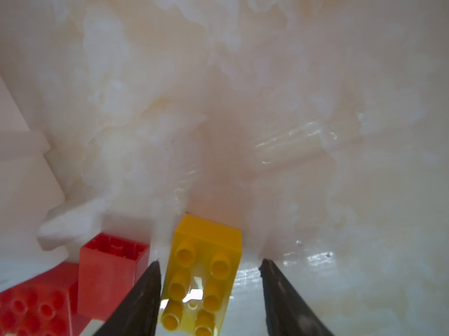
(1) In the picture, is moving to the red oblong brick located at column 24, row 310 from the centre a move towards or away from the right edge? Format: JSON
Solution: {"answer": "away from"}
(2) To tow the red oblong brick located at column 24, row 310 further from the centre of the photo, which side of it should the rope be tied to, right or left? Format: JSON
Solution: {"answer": "left"}
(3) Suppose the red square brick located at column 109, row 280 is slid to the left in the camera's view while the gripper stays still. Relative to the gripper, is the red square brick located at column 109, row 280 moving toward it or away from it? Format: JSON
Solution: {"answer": "away from it"}
